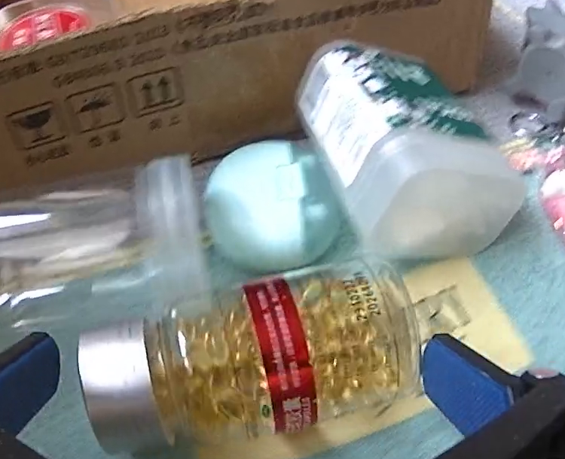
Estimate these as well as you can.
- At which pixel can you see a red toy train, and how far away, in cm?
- Red toy train not found
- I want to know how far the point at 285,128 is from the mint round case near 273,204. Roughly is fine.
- 6cm
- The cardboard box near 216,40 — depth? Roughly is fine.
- 20cm
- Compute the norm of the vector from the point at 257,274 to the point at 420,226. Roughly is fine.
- 6cm
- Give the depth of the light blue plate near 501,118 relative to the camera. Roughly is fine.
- Not in this picture
